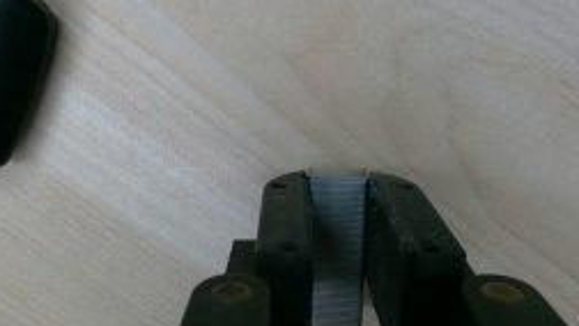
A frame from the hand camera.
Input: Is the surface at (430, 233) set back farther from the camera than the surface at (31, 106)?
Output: No.
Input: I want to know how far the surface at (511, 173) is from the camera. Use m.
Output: ~0.109 m.
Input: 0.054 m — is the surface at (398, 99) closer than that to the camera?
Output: No.
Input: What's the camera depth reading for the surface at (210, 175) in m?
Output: ~0.114 m.
